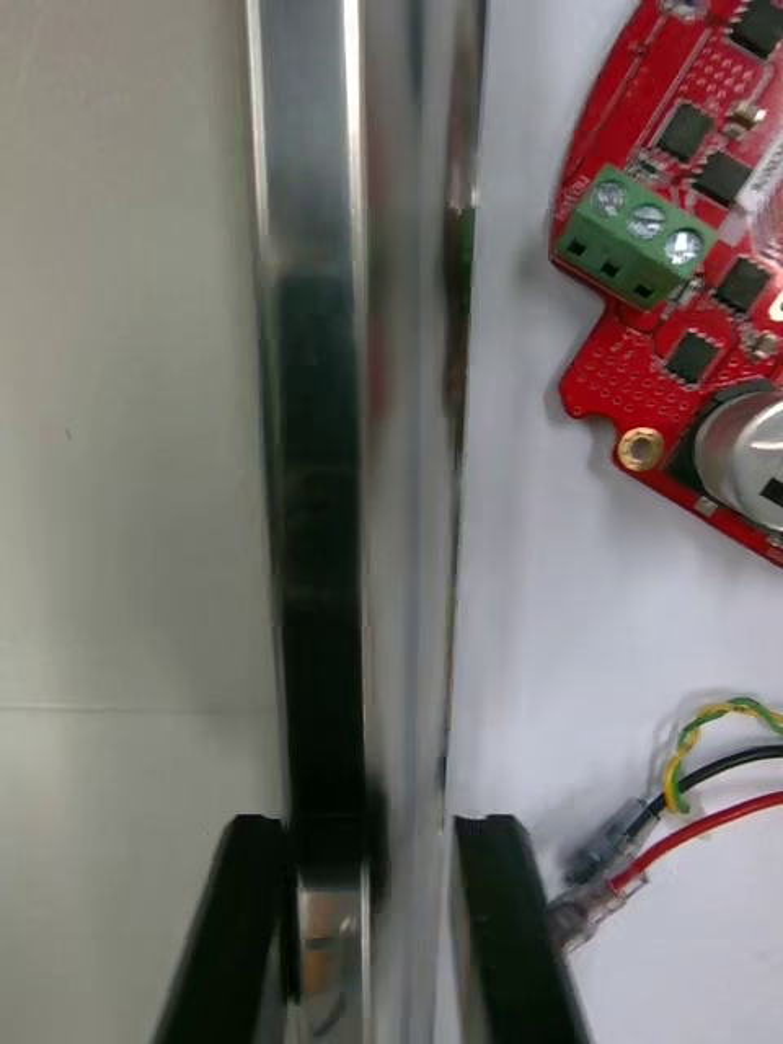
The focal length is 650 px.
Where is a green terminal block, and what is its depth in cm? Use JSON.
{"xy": [643, 248], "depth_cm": 7.2}
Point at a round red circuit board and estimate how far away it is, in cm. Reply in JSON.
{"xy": [623, 371], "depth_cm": 8.7}
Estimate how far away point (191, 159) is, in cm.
8.6
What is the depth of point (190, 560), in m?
0.103
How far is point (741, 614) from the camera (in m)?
0.103
